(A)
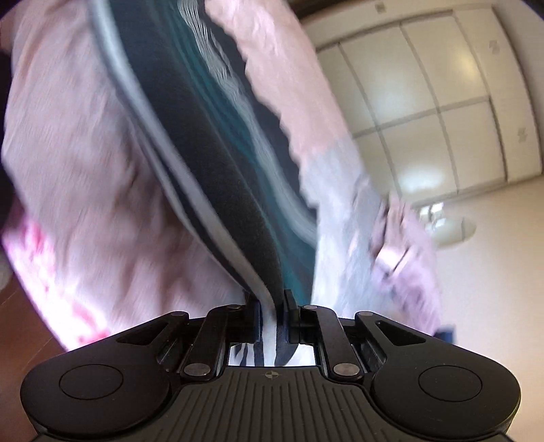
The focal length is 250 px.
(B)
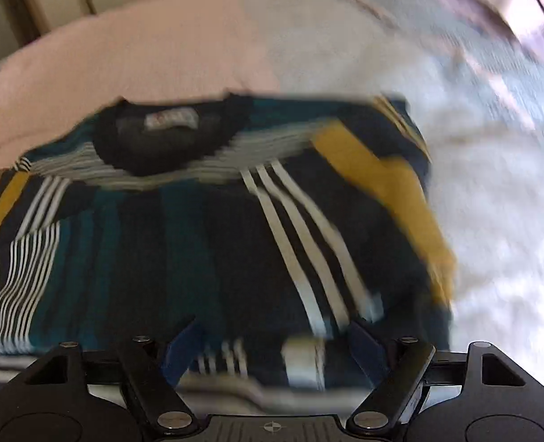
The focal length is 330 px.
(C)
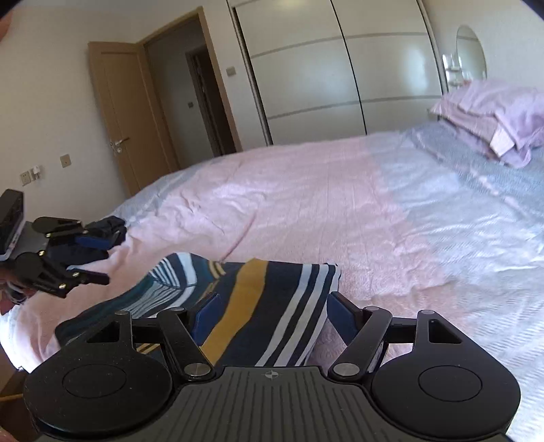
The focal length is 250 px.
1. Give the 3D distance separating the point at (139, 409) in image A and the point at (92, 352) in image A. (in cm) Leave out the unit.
2.6
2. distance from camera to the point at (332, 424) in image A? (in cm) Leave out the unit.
4.0
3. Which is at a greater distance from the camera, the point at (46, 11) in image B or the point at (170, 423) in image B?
point at (46, 11) in image B
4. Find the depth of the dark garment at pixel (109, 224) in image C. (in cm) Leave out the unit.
77.3
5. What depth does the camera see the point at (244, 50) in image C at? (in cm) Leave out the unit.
206.4
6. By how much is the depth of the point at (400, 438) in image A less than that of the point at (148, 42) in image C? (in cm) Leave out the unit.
205.6
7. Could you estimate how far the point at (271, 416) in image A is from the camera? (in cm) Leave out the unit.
4.3
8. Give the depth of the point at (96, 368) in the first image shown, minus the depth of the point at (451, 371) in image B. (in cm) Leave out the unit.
-2.8
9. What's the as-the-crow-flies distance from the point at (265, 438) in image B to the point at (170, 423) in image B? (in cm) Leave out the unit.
1.8
